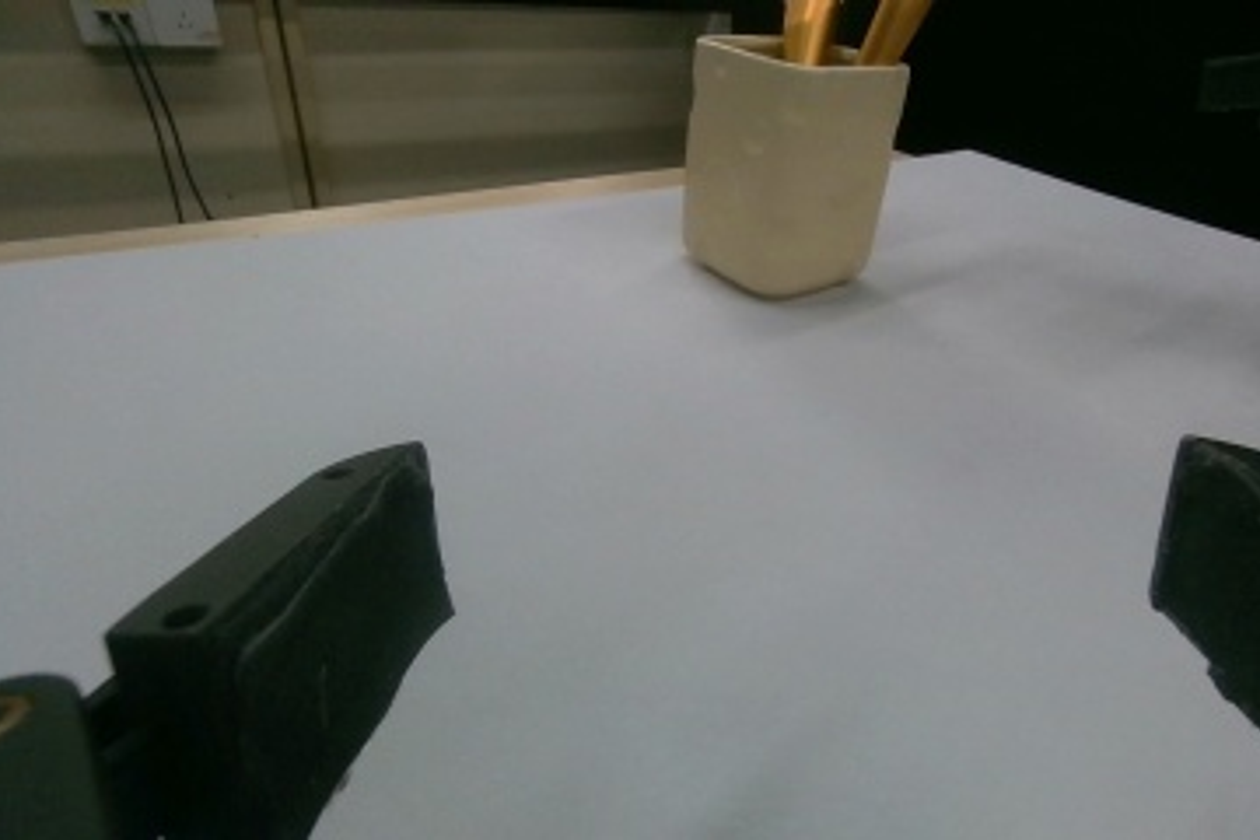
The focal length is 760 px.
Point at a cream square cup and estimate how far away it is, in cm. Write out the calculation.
Location: (789, 145)
Endpoints: (765, 296), (802, 68)
Apparent size = √((802 - 765)² + (296 - 68)²) = 231 px
Real size ≈ 10.2 cm
Distance = focal length × real size / apparent size = 760 × 10.2 / 231 = 33.6 cm
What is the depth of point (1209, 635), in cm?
8.3
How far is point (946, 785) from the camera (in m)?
0.169
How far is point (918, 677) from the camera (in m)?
0.194
